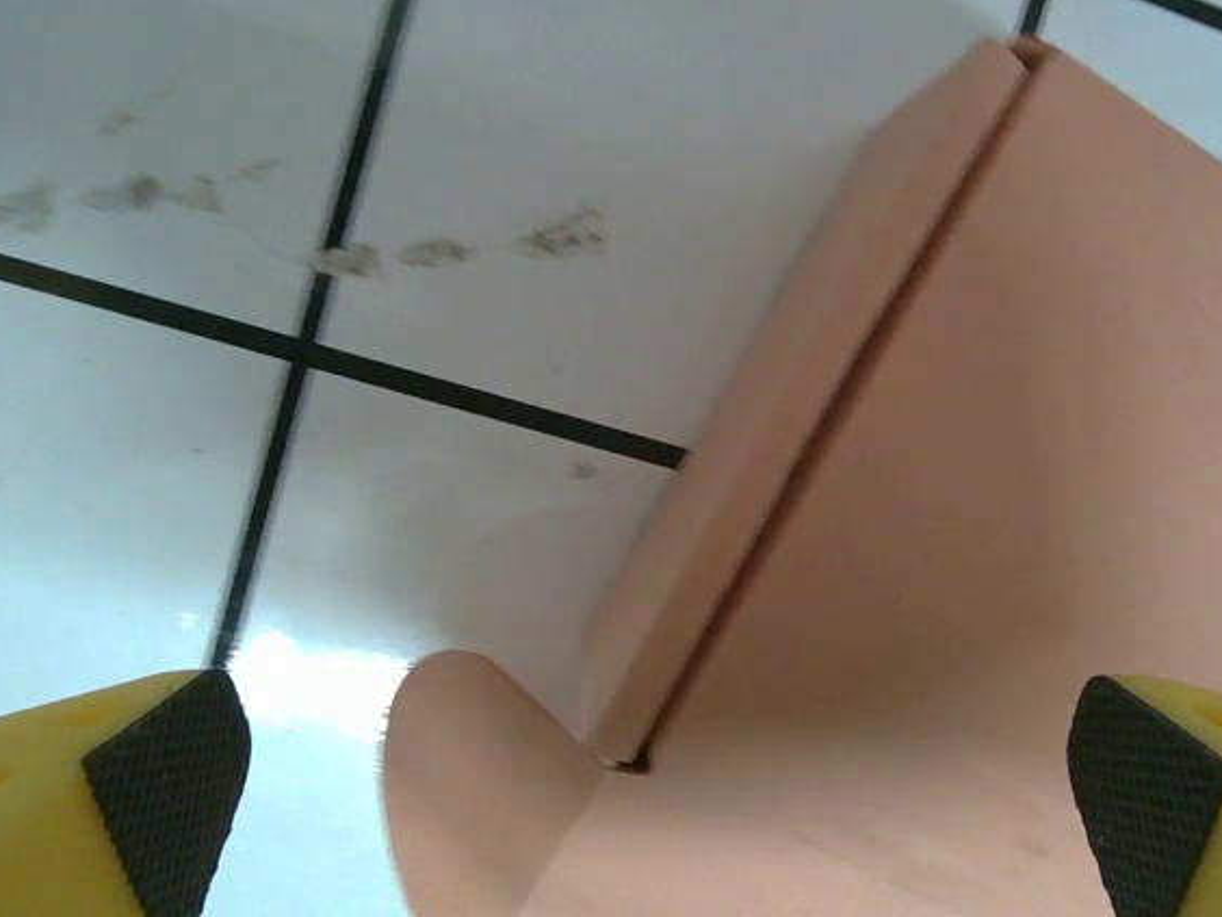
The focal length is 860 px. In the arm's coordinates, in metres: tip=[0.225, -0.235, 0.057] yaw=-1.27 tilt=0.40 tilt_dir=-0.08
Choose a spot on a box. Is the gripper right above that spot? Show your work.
Box: pixel (902, 536)
Going straight down, the gripper lands at: (613, 588)
Gap right in the image ≈ 0.032 m
Gap up in the image ≈ 0.016 m
Image right, in the arm's axes = (cos(yaw), sin(yaw)) = (cos(-1.27), sin(-1.27)) = (0.296, -0.955)
Image up, in the arm's axes = (-sin(yaw), cos(yaw)) = (0.955, 0.296)
Move = gap right * image right + gap up * image up = 0.032 * (0.296, -0.955) + 0.016 * (0.955, 0.296) = (0.025, -0.026) m
Target = tip + move = (0.225, -0.235) + (0.025, -0.026) = (0.250, -0.261) m
Distance to move = sqrt(0.025^2 + (-0.026)^2) = 0.036 m
Lined up (within 0.02 m)? 0.036 >= 0.02, so no
